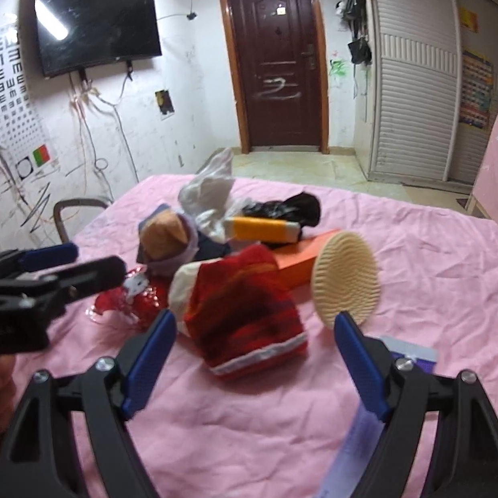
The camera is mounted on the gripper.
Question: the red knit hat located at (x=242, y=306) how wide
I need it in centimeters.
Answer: 6.6 cm

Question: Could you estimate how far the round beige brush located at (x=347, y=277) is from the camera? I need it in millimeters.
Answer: 159 mm

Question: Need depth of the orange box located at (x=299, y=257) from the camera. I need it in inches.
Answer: 7.1 in

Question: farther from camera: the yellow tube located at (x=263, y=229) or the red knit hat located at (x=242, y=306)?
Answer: The yellow tube

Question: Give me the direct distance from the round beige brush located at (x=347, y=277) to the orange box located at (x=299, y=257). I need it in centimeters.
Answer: 3.9 cm

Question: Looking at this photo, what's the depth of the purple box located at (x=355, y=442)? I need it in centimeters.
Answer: 8.6 cm

